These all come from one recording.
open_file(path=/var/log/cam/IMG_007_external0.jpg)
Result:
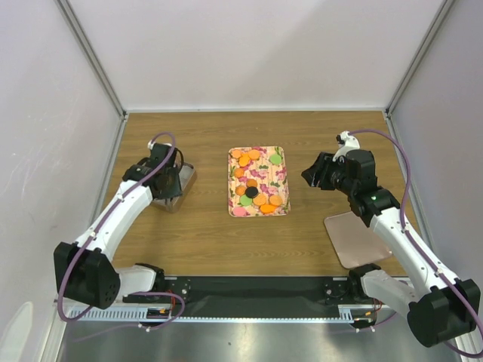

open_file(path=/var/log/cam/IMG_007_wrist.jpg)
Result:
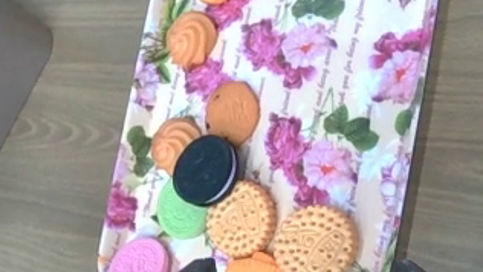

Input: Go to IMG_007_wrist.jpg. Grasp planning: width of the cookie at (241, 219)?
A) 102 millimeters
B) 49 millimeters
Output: B
